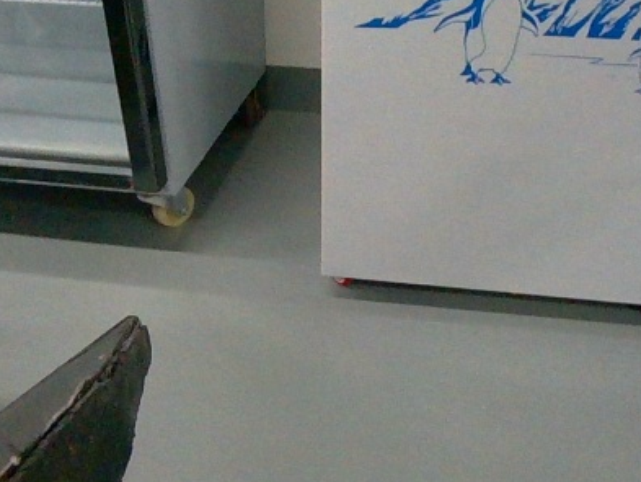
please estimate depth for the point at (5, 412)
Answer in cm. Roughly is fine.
Roughly 8 centimetres.
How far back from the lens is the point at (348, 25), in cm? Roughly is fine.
The camera is 66 centimetres from the point at (348, 25).
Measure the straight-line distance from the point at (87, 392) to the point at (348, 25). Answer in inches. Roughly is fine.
Somewhere around 25 inches.
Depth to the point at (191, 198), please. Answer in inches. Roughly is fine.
40 inches from the camera.
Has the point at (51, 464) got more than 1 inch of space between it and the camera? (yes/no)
Yes.
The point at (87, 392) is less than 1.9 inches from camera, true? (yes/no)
No.
